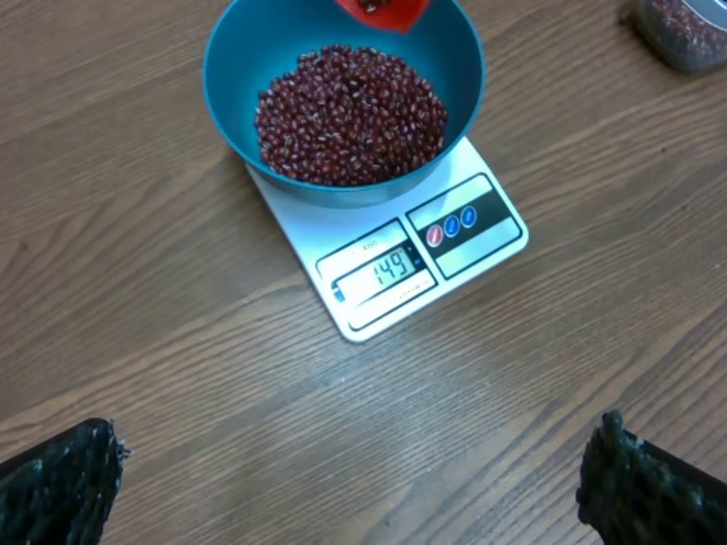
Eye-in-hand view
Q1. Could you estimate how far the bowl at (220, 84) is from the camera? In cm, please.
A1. About 30.2 cm.

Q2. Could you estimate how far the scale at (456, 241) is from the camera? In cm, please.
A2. About 34.9 cm.

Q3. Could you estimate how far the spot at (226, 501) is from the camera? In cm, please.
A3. About 31.1 cm.

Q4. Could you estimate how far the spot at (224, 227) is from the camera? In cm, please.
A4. About 36.9 cm.

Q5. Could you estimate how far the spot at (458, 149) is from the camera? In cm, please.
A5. About 36.5 cm.

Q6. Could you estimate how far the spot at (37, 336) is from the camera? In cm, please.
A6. About 34.2 cm.

